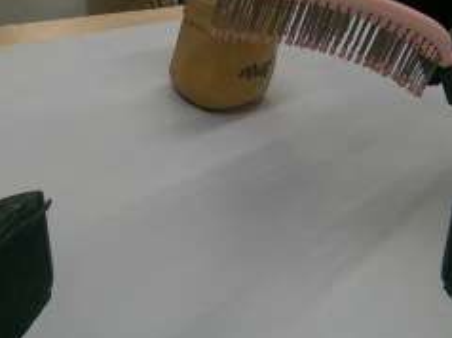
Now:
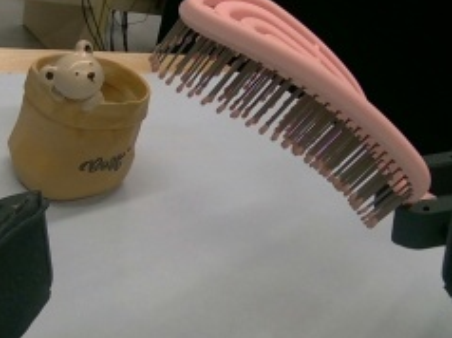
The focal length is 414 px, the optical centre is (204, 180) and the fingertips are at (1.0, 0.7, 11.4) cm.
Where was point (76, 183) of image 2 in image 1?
[237, 90]
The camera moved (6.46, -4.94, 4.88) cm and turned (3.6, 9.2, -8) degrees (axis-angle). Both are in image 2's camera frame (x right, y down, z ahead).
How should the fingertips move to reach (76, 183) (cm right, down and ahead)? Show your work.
Same point in image 1: (237, 90)
Lens distortion: small
Corrected for the turn = (237, 90) rotated by (-3.6, -9.2, 8) degrees = (181, 118)
Disparity in x = 181 − 76 = 105 px
Pixels from centre = 181 − 204 = -23 px
Depth = (focal length × move right − pixels from centre × move ahead) ÷ disparity = (414 × 6.46 − (-23) × 4.88) ÷ 105 = (2674.44 − (-112.24)) ÷ 105 = 2786.68 ÷ 105 = 26.5 cm
Right of the camera = (x − centre x) × depth ÷ focal length = (76 − 204) × 26.5 ÷ 414 = -8.2 cm
Down from the camera = (y − centre y) × depth ÷ focal length = (183 − 180) × 26.5 ÷ 414 = 0.2 cm
From the fingertips = (right, down, depth) − fingertips = (-8.2, 0.2, 26.5) − (1.0, 0.7, 11.4) = (-9.2, -0.5, 15.1) cm
If I closed now, would that point be between the fingertips? no
